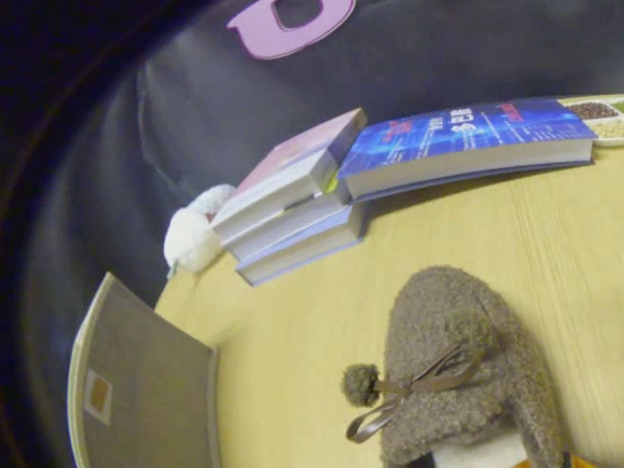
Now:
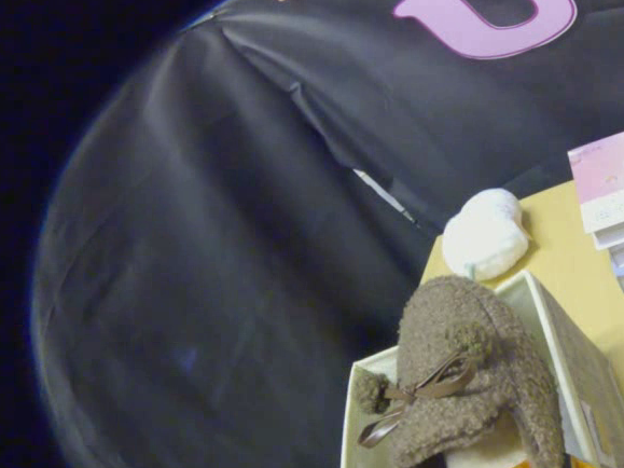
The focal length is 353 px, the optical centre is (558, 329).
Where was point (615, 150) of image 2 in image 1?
[303, 141]
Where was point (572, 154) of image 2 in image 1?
[277, 148]
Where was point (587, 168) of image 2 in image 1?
[266, 163]
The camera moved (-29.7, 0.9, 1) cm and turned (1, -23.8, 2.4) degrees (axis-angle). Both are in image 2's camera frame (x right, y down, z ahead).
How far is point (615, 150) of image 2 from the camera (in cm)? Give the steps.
Same point in image 1: (303, 141)
Lens distortion: too large to triangulate
Depth by eye: about 44.4 cm
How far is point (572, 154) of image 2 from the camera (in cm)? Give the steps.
Same point in image 1: (277, 148)
Lens distortion: too large to triangulate
Depth by eye: about 48.5 cm
